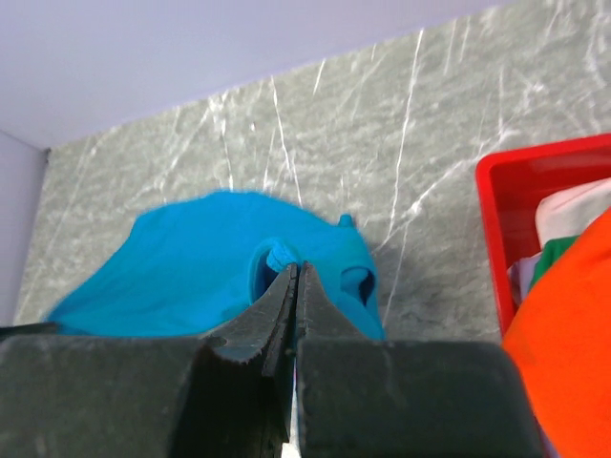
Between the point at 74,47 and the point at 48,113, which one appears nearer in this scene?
the point at 74,47

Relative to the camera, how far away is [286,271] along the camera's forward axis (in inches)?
5.27

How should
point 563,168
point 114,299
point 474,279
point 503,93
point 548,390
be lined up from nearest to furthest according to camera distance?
point 548,390 < point 563,168 < point 474,279 < point 503,93 < point 114,299

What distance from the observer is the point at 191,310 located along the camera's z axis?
19.17 inches

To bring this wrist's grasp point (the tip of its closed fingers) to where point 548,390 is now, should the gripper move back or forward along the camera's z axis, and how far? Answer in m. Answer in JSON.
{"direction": "forward", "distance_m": 0.115}

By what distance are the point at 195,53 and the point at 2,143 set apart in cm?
50.3

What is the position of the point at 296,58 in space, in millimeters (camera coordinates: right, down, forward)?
(-26, -265, 588)

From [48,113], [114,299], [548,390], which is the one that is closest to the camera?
[548,390]

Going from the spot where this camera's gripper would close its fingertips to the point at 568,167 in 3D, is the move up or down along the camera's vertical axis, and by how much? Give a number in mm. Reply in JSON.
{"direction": "up", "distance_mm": 78}

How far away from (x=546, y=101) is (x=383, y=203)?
0.744 ft

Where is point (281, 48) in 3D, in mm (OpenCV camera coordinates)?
(-48, -271, 566)

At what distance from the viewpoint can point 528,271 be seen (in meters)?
0.355

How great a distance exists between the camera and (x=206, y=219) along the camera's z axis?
0.569 meters

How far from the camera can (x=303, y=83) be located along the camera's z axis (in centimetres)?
58.9

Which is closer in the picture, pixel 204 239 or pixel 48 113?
pixel 204 239

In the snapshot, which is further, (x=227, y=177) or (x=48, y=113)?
(x=48, y=113)

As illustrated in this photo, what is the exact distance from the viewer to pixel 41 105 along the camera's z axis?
0.680 meters

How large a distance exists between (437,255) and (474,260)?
0.041 meters

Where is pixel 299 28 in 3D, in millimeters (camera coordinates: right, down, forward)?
(-20, -284, 532)

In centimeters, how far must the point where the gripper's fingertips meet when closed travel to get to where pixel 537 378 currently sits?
22.7

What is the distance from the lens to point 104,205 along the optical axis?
26.86 inches

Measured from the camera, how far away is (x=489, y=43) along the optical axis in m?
0.491

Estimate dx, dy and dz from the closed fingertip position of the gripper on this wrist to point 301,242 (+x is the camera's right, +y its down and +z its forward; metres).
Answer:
(-0.010, 0.001, 0.327)

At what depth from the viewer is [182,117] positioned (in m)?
0.670

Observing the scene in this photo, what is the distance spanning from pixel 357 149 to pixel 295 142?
0.099 m

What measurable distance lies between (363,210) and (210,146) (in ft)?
0.964

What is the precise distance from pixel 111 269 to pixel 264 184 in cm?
28.1
